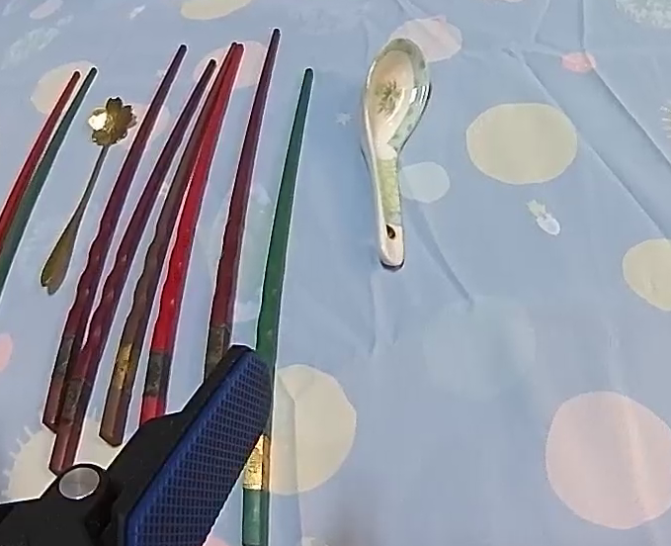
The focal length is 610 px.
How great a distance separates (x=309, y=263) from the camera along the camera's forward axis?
24.6 centimetres

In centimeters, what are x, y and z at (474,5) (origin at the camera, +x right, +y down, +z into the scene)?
(7.9, -16.1, 33.8)

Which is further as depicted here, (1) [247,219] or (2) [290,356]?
(1) [247,219]

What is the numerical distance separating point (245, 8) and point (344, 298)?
23.6 cm

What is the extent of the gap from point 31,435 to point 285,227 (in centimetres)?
14.1

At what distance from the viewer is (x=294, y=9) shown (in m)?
0.364

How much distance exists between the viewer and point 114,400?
0.221m

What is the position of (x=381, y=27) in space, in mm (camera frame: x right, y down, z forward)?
(23, -141, 336)

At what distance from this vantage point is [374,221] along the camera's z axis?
0.830 feet

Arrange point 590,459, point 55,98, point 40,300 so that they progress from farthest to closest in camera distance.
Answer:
point 55,98
point 40,300
point 590,459

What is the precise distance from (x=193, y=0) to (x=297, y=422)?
0.311 m

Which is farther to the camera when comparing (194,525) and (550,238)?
(550,238)

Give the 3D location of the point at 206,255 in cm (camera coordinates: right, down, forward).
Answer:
(-5.5, -0.6, 25.7)

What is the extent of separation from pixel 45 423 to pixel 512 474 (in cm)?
17.6

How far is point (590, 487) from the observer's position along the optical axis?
6.86 inches

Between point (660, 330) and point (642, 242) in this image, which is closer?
point (660, 330)

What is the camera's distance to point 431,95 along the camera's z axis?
0.964 feet

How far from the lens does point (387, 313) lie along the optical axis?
227mm

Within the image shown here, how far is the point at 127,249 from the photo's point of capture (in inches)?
10.42

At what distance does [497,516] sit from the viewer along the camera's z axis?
6.92 inches

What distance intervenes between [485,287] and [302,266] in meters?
0.072

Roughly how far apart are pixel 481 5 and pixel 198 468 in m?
0.327

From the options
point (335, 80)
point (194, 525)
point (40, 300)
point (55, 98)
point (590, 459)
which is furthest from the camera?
point (55, 98)
